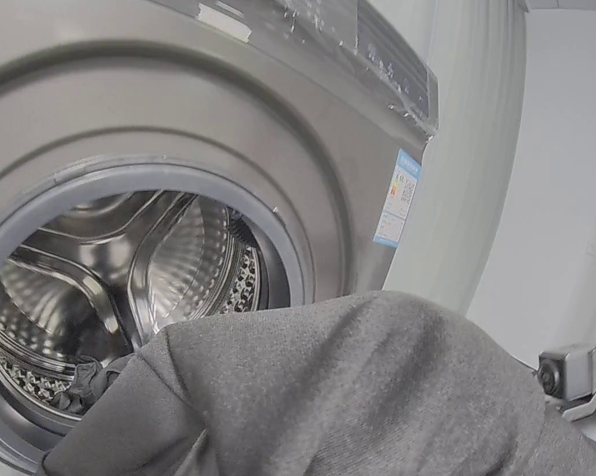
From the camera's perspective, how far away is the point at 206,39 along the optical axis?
0.568 feet

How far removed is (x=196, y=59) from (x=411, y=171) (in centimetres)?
29.2

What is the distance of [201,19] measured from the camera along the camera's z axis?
0.166 m

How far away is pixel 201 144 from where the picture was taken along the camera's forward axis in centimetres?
20.4

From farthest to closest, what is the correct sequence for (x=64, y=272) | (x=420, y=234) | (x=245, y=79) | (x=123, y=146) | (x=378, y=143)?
(x=420, y=234) → (x=64, y=272) → (x=378, y=143) → (x=245, y=79) → (x=123, y=146)

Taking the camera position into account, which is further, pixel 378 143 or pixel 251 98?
pixel 378 143

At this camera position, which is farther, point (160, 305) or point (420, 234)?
point (420, 234)

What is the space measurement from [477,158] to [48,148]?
6.321ft

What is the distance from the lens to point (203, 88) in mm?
190

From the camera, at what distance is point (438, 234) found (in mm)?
1502

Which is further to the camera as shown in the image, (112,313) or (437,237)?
(437,237)

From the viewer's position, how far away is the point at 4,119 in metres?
0.113

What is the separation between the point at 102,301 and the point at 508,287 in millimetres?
2578

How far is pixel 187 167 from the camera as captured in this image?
19.4 centimetres

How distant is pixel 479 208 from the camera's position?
1816 millimetres

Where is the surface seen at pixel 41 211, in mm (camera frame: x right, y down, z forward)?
(-148, -20, 136)

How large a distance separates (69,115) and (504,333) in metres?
2.712

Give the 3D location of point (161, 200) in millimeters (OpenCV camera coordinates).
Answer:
(-226, -67, 469)

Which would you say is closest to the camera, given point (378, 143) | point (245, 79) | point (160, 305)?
point (245, 79)

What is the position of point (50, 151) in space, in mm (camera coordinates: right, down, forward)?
(-143, -56, 137)

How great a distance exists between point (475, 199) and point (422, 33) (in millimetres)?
1059

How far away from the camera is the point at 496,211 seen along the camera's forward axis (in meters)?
2.087

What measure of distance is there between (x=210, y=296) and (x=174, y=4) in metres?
0.520
